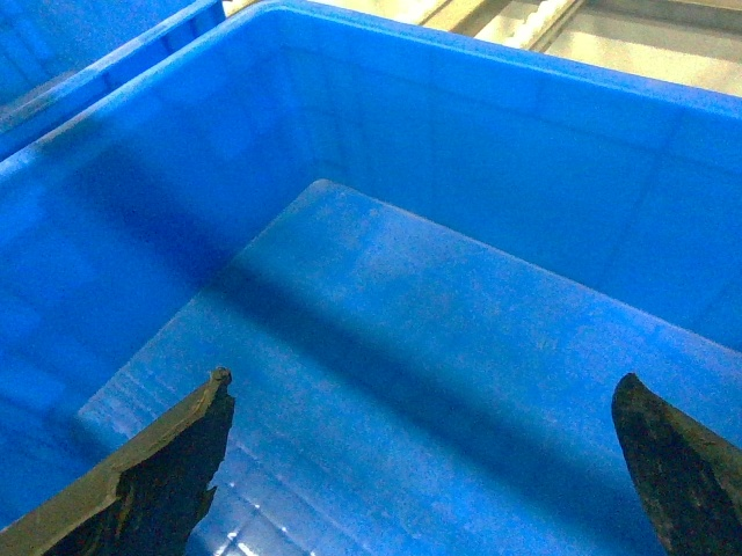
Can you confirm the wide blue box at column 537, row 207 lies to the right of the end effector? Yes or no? Yes.
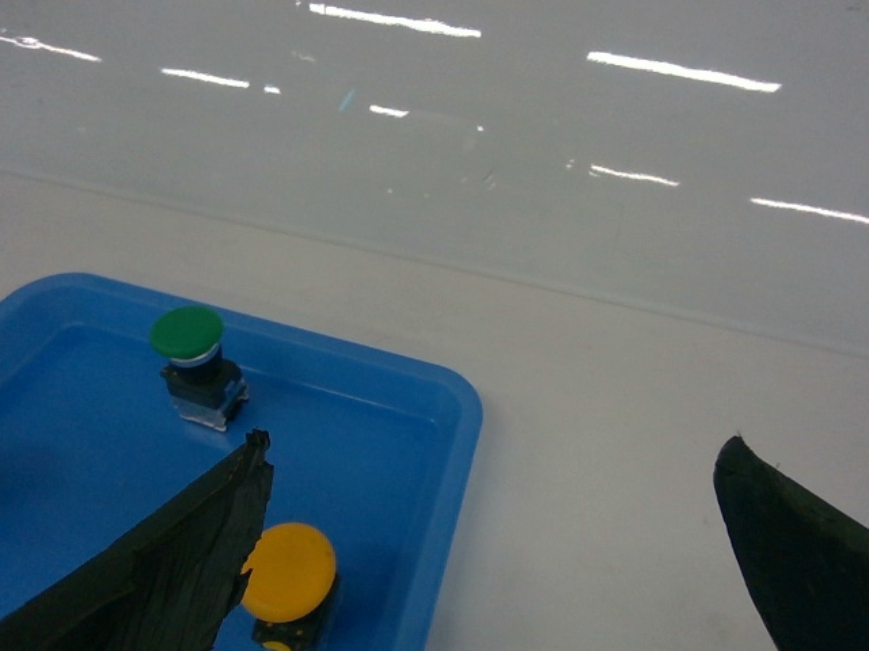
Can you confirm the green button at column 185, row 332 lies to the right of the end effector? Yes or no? No.
